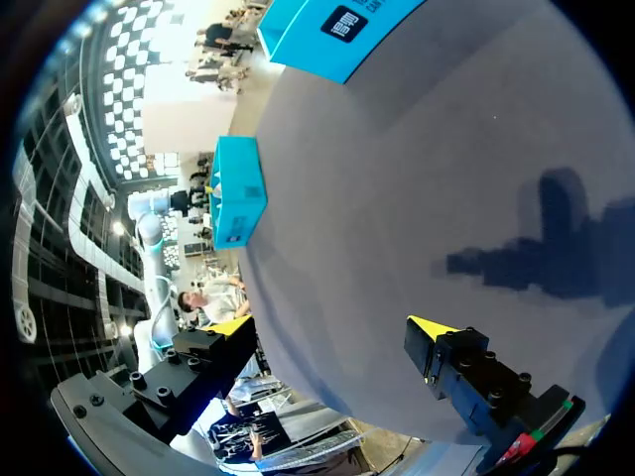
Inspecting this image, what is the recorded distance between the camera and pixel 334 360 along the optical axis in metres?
0.411

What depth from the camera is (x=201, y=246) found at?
629.1cm

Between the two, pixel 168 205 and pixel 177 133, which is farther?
pixel 177 133

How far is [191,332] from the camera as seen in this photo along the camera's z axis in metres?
0.071

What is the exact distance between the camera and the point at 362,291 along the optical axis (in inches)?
12.72

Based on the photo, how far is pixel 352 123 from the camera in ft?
0.959

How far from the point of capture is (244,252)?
91.8cm

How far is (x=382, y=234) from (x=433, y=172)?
0.110 meters

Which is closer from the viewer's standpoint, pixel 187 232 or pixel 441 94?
pixel 441 94

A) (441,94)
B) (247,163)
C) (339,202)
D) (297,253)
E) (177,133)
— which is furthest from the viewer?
(177,133)

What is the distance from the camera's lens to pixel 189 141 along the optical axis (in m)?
4.275

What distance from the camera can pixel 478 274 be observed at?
6.98 inches

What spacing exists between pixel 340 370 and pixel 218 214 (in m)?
0.822

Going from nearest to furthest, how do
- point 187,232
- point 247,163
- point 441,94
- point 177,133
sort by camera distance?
point 441,94 → point 247,163 → point 177,133 → point 187,232

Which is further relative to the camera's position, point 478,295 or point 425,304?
point 425,304

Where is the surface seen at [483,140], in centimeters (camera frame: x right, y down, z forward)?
(15.4, -10.5, 15.0)

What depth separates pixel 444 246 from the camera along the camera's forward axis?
209mm

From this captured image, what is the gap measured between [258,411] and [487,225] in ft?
16.678

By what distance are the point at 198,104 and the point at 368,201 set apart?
580.3 centimetres

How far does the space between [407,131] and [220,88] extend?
19.259 ft

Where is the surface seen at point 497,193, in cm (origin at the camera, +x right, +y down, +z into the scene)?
(16.2, -4.9, 15.2)

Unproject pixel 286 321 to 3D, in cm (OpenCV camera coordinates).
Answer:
(-14.0, 24.1, 60.3)

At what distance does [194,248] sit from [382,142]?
25.106 feet
